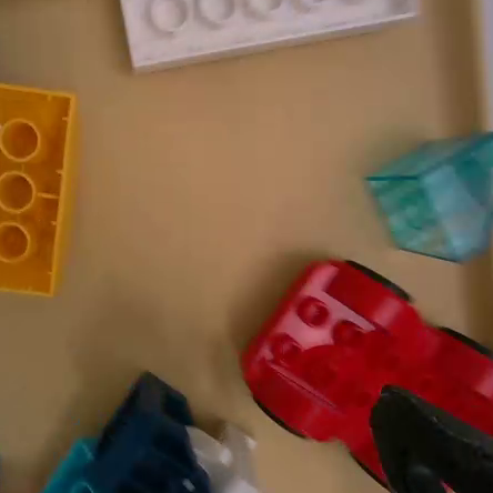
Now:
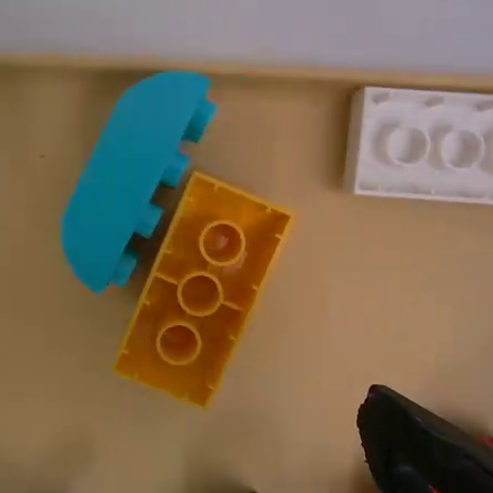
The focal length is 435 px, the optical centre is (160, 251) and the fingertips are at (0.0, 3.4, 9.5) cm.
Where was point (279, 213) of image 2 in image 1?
[60, 98]
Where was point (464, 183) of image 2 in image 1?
[234, 33]
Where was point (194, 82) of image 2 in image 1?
out of view
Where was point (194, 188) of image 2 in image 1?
out of view
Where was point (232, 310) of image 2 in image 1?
[48, 199]
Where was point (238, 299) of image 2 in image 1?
[50, 188]
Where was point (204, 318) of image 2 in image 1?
[26, 212]
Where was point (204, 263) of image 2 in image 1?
[10, 163]
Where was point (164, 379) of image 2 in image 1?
[7, 277]
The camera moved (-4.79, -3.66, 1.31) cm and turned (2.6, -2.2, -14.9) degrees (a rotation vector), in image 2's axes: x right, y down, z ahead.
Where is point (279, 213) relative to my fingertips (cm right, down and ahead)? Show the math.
Match in image 1: (60, 98)
Lens distortion: small
Without the rotation = (60, 98) rotated by (-2.6, 2.2, 14.9) degrees = (118, 103)
Shift in x = 118 − 279 = -161 px
Pixels from centre = 118 − 160 = -42 px
Depth = (focal length × move right − pixels from centre × move ahead) / shift = (435 × (-4.79) − (-42) × 1.31) / (-161) = (-2083.65 − (-55.02)) / (-161) = -2028.63 / (-161) = 12.6 cm
Right of the camera = (x − centre x) × depth / focal length = (279 − 160) × 12.6 / 435 = 3.4 cm
Down from the camera = (y − centre y) × depth / focal length = (213 − 251) × 12.6 / 435 = -1.1 cm
Offset = (right, down, depth) − fingertips = (3.4, -1.1, 12.6) − (0.0, 3.4, 9.5) = (3.4, -4.5, 3.1) cm
Between the fingers? no
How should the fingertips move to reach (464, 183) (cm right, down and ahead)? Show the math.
Match in image 1: (234, 33)
Lens distortion: small
Without the rotation = (234, 33) rotated by (-2.6, 2.2, 14.9) degrees = (300, 83)
Shift in x = 300 − 464 = -164 px
Pixels from centre = 300 − 160 = 140 px
Depth = (focal length × move right − pixels from centre × move ahead) / shift = (435 × (-4.79) − 140 × 1.31) / (-164) = (-2083.65 − 183.4) / (-164) = -2267.05 / (-164) = 13.8 cm
Right of the camera ≈ 9.8 cm
Down from the camera ≈ -2.2 cm
Offset = (right, down, depth) − fingertips = (9.8, -2.2, 13.8) − (0.0, 3.4, 9.5) = (9.8, -5.6, 4.3) cm
Between the fingers? no
